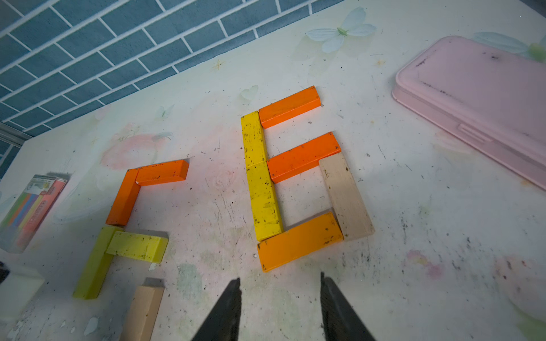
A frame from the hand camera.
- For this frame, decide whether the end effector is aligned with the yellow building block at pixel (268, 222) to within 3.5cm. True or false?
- False.
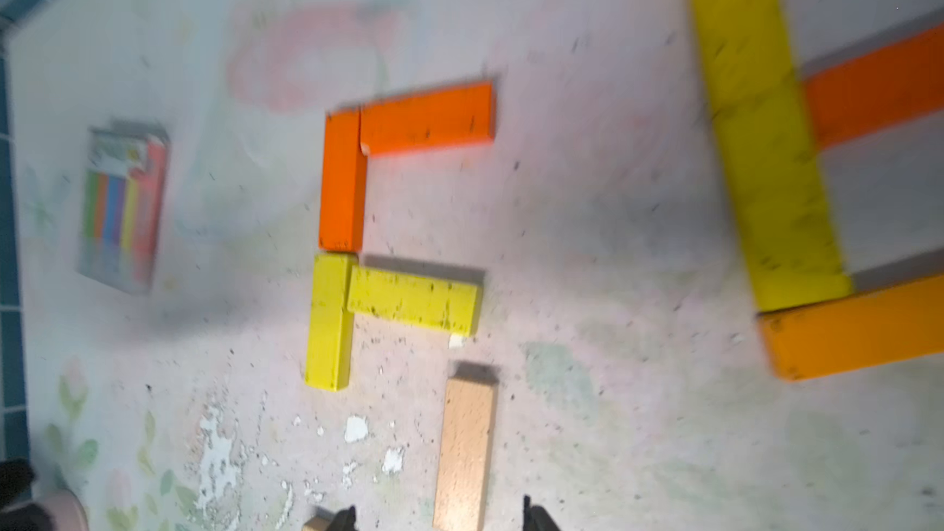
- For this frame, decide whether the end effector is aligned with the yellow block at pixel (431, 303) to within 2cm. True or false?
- True.
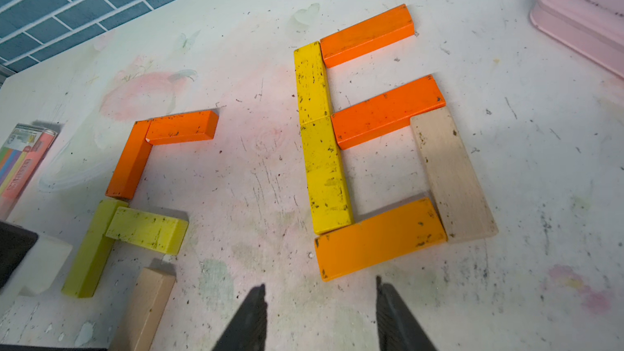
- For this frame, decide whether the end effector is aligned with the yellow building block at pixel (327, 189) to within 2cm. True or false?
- False.
